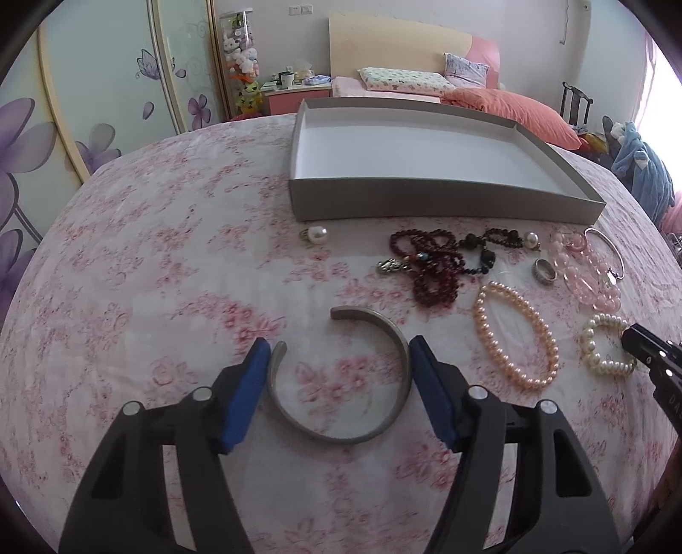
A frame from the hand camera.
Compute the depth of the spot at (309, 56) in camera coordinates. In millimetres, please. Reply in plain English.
The spot at (309, 56) has a depth from the camera of 1468 mm.
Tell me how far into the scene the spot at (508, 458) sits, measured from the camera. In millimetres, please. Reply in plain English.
The depth of the spot at (508, 458) is 83 mm.
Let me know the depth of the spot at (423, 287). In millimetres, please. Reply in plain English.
Seen from the camera, the spot at (423, 287) lies at a depth of 138 mm.
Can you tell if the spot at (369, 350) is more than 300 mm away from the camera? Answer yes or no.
no
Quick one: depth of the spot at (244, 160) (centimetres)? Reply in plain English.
The spot at (244, 160) lies at roughly 23.7 cm from the camera.
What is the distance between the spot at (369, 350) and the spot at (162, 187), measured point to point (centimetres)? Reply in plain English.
The estimated distance from the spot at (162, 187) to the spot at (369, 350) is 26.2 cm.
